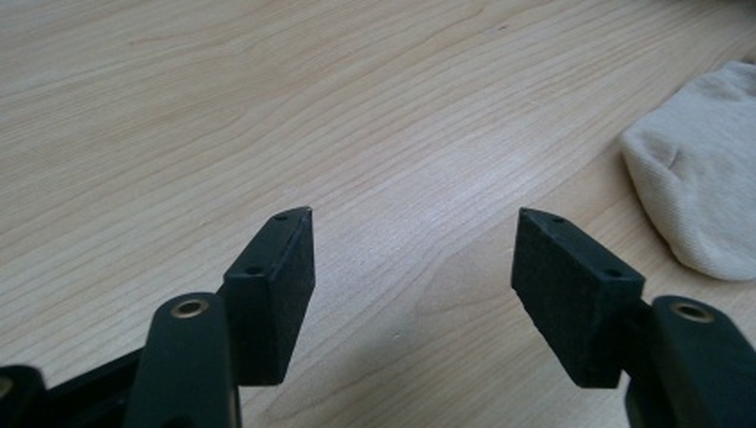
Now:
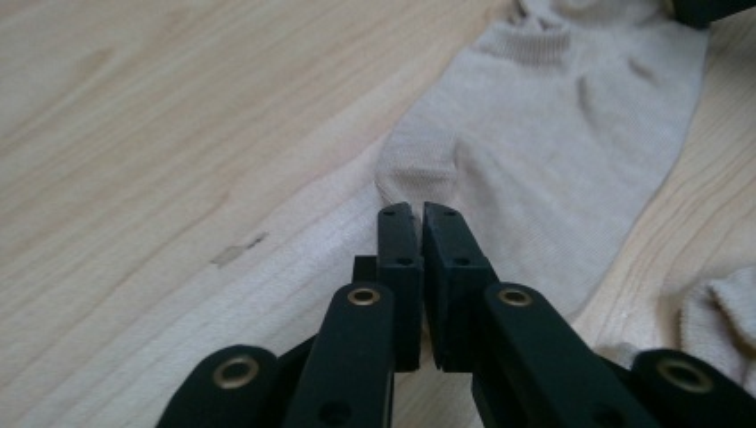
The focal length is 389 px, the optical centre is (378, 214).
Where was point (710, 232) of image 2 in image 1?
out of view
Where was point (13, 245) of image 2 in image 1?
[366, 19]
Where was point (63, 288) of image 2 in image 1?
[398, 35]
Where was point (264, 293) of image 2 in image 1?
[509, 45]
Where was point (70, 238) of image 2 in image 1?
[396, 19]
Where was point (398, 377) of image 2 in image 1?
[589, 79]
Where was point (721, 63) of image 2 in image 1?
out of view
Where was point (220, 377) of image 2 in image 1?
on the gripper
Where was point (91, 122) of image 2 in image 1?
out of view
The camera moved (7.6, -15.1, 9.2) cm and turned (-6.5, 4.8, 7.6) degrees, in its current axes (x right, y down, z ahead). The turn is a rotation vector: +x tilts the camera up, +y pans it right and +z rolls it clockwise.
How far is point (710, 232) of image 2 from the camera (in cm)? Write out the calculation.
In image 1: out of view, so can't triangulate
Estimated depth ≈ 12.3 cm
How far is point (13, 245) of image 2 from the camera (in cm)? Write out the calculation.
In image 1: (366, 19)
Lens distortion: small
Corrected for the turn = (366, 19) rotated by (6.5, -4.8, -7.6) degrees = (301, -36)
Disparity in x = 301 − 13 = 288 px
Pixels from centre = 301 − 378 = -77 px
Depth = (focal length × move right − pixels from centre × move ahead) / disparity = (389 × 7.6 − (-77) × 9.2) / 288 = (2956.4 − (-708.4)) / 288 = 3664.8 / 288 = 12.7 cm
